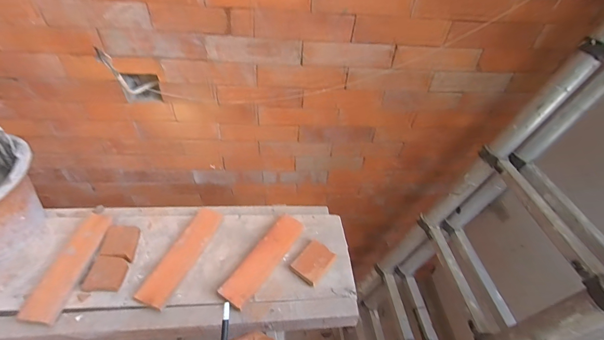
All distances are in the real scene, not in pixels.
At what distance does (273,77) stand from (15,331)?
726mm

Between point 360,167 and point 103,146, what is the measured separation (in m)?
0.811

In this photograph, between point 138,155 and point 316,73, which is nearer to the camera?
point 316,73

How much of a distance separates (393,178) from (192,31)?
78.0 cm

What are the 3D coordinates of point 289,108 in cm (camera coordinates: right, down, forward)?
(-3.5, -17.4, 84.8)

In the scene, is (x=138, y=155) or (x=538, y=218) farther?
(x=138, y=155)

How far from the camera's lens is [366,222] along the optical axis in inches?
48.40

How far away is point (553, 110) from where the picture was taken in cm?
68.8

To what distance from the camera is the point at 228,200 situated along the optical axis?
3.616ft

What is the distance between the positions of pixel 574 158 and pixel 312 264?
938mm

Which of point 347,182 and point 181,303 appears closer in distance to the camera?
point 181,303

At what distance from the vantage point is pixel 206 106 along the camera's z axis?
2.704 ft

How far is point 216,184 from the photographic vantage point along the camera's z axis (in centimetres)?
104.7

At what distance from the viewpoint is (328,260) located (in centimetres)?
63.6

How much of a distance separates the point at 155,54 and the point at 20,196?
40.7cm

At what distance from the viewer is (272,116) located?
0.861m

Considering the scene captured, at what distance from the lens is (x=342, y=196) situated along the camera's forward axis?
1119mm

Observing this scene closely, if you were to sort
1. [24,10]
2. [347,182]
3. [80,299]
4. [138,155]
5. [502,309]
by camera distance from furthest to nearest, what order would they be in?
[347,182] > [138,155] > [502,309] > [24,10] > [80,299]

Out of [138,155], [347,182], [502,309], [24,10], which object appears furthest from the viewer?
[347,182]

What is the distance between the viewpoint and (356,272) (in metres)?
1.296

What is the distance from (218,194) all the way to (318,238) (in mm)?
533

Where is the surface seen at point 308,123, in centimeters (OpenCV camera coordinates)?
(1.9, -13.9, 88.7)

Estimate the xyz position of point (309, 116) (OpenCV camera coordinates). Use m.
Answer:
(0.022, -0.157, 0.866)
